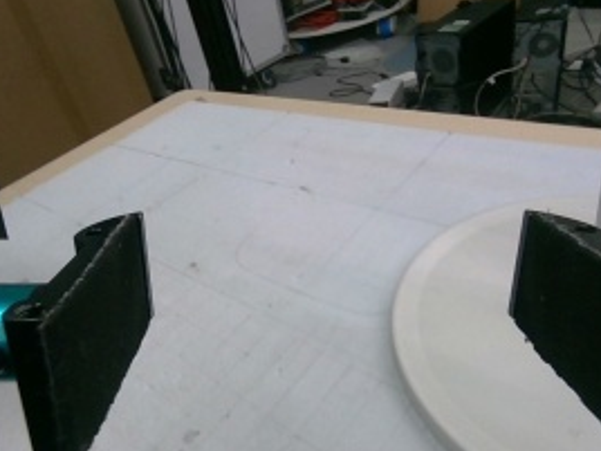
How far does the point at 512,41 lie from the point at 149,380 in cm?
158.5

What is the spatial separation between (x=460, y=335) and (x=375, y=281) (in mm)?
74

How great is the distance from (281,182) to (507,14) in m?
1.45

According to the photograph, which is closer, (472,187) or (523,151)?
(472,187)

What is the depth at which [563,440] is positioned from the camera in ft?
0.66

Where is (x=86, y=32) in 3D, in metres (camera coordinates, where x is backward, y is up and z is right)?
(-1.933, 0.786, -0.873)

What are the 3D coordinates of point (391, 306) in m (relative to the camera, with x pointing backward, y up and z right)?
(-0.297, -0.049, 0.054)

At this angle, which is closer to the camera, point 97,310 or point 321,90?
point 97,310

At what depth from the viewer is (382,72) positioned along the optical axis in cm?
224.8

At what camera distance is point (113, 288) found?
83 millimetres

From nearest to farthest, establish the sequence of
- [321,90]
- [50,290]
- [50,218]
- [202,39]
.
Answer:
[50,290] < [50,218] < [202,39] < [321,90]

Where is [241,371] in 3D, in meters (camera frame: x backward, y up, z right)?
(-0.282, -0.084, -0.035)

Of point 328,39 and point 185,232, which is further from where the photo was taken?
point 328,39

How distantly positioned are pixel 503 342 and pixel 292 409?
112 mm

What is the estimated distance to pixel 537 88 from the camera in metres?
1.54

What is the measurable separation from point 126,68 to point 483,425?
2.19m

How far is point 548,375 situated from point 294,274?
16.6cm

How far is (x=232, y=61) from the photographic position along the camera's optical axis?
1.50 metres

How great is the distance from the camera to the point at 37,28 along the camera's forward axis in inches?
70.56

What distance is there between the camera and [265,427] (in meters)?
0.25

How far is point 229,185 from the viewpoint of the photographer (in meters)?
0.47

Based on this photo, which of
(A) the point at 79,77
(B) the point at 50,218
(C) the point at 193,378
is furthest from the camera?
(A) the point at 79,77

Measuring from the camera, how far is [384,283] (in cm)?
31.3
